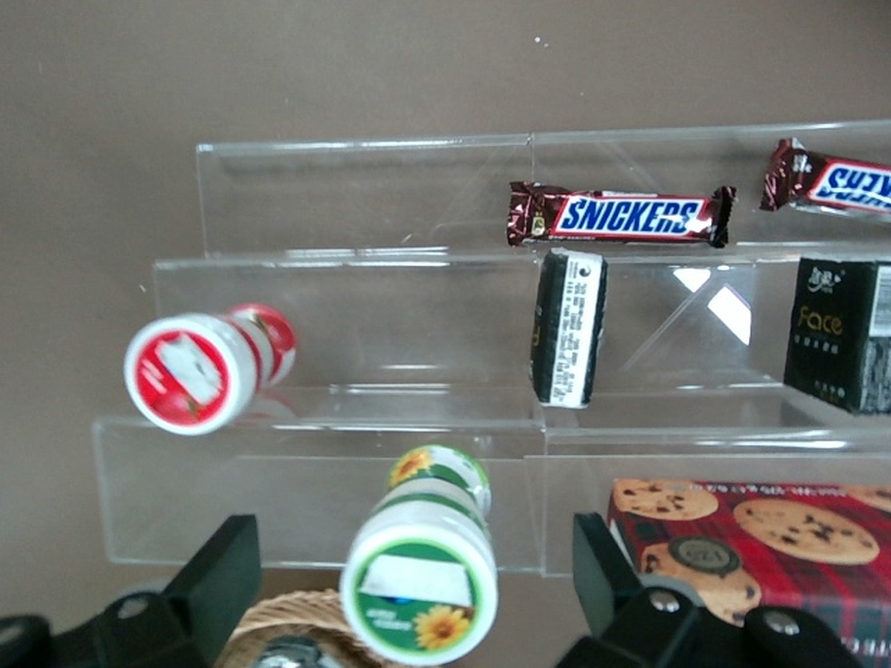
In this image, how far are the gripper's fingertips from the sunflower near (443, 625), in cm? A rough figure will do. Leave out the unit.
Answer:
6
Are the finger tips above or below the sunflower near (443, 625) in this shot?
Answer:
above
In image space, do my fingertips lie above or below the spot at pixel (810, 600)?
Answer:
above
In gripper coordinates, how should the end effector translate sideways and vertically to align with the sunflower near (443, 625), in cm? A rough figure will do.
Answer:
right 1; down 5
